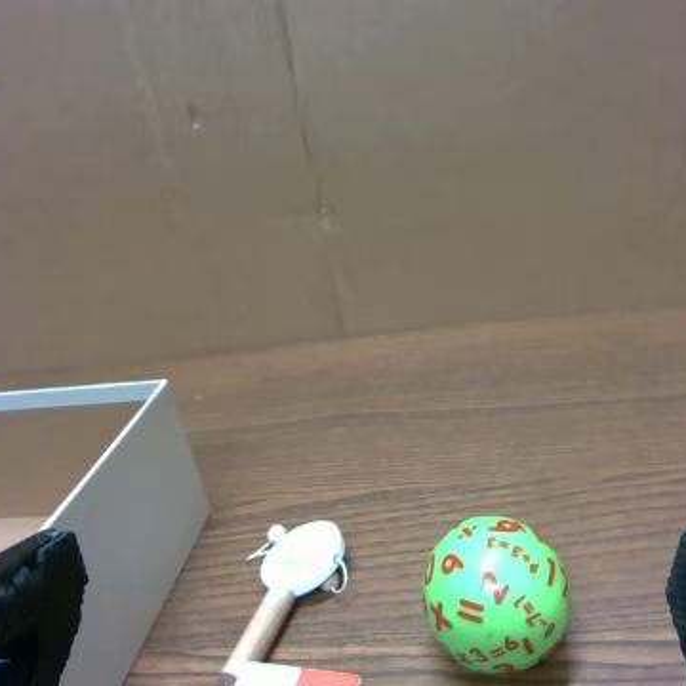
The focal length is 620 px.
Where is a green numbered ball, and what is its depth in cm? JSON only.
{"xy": [494, 574], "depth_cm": 25.6}
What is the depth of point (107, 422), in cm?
39.8
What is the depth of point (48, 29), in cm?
54.4
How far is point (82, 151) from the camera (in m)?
0.59
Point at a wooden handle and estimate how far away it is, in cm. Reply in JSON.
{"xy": [273, 608], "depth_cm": 31.9}
